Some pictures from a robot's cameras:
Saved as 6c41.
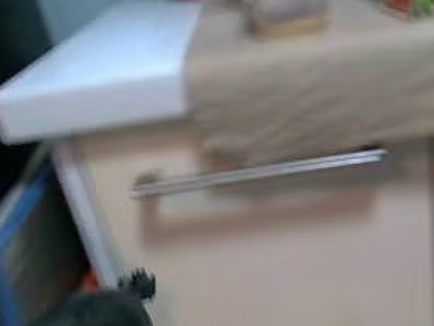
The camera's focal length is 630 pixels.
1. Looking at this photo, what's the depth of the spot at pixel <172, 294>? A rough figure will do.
58 cm
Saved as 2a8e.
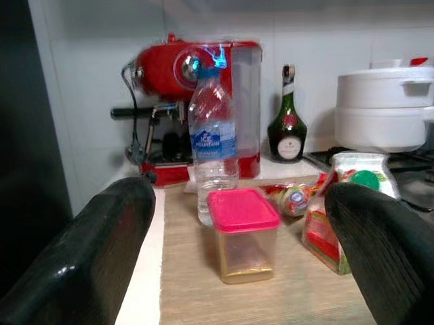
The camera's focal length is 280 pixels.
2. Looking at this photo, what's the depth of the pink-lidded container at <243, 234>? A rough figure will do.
25 cm
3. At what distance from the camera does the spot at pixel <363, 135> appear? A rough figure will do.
58 cm
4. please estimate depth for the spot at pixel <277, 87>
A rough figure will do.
75 cm
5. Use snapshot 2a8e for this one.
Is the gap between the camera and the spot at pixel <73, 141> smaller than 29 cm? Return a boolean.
false
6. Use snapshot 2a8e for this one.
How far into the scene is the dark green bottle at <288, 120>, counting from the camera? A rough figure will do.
67 cm
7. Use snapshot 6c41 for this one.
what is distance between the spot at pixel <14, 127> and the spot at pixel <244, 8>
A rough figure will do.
26 cm
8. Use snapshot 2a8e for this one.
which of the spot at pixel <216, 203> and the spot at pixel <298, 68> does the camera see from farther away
the spot at pixel <298, 68>
